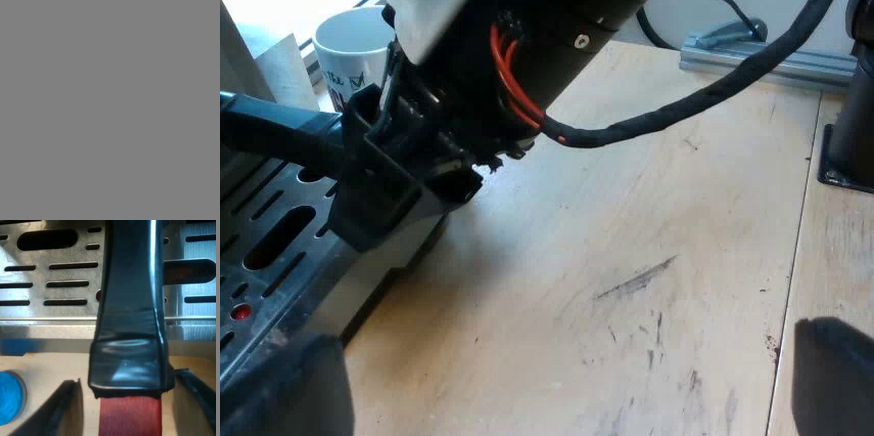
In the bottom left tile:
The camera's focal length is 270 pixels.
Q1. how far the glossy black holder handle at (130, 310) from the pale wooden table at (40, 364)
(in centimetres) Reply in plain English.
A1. That's roughly 20.2 cm.

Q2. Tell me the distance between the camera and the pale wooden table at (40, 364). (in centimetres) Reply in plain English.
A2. 27.4 cm, roughly.

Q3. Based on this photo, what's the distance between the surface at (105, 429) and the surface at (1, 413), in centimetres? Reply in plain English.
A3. Roughly 19.2 cm.

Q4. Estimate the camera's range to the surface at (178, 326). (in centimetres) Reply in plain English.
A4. I'd estimate 18.9 cm.

